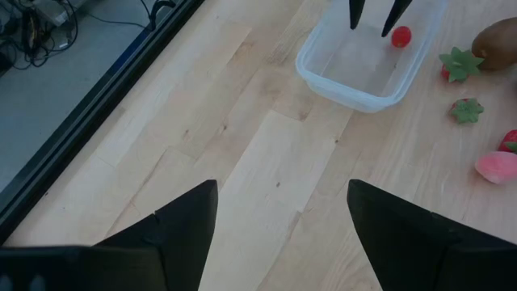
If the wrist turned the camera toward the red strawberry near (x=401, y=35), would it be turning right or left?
right
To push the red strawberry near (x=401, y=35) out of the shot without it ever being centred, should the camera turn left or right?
left
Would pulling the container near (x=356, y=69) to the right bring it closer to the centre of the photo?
no
